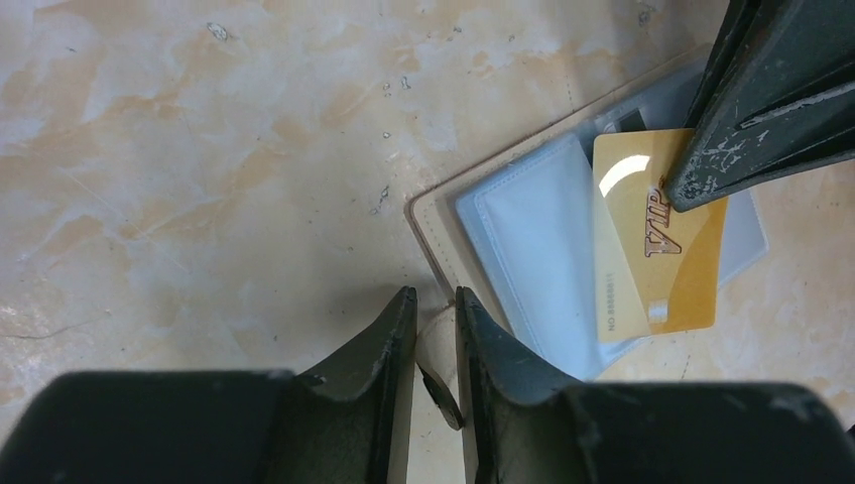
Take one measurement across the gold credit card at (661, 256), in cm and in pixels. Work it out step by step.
True size ≈ 8.4 cm
Edges: (660, 130), (663, 333)
Size in pixels = √((663 − 660)² + (333 − 130)²) = 203 px
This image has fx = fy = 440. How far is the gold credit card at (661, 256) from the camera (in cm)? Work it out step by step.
Distance from the camera = focal length × true size ÷ size in pixels = 440 × 8.4 ÷ 203 = 18.2 cm
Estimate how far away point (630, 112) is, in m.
0.175
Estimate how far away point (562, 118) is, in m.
0.173
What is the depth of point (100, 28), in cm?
11.6
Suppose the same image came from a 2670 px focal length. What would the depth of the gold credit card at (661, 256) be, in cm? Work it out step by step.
Distance from the camera = focal length × true size ÷ size in pixels = 2670 × 8.4 ÷ 203 = 110.5 cm
